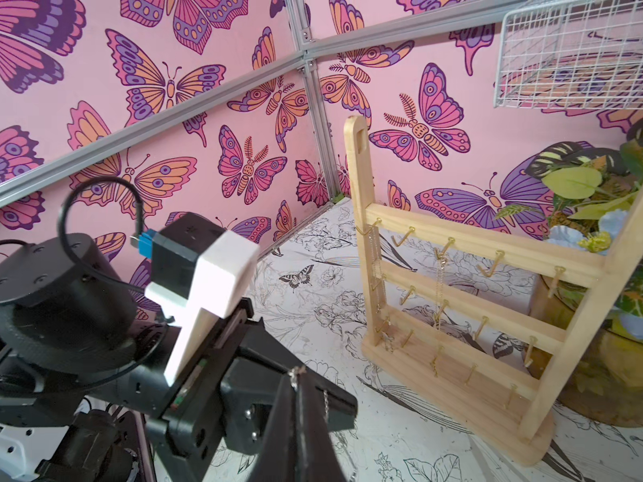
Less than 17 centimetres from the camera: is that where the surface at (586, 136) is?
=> No.
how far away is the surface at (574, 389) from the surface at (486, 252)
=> About 24.5 centimetres.
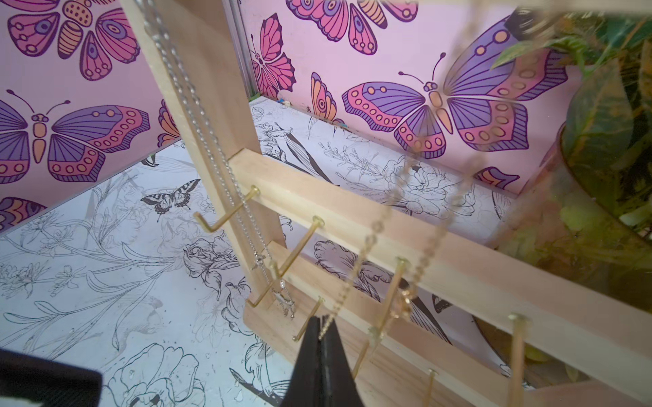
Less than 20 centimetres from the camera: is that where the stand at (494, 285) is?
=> Yes.
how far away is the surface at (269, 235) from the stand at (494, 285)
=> About 14.6 centimetres.
